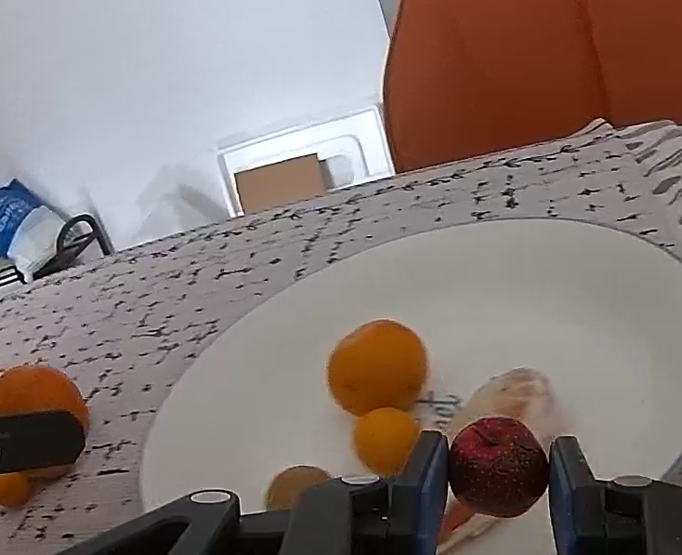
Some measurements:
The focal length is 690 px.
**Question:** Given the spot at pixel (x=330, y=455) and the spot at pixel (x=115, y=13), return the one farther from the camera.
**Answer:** the spot at pixel (x=115, y=13)

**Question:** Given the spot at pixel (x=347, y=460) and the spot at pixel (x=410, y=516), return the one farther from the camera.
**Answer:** the spot at pixel (x=347, y=460)

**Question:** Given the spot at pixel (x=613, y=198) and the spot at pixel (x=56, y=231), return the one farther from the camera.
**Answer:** the spot at pixel (x=56, y=231)

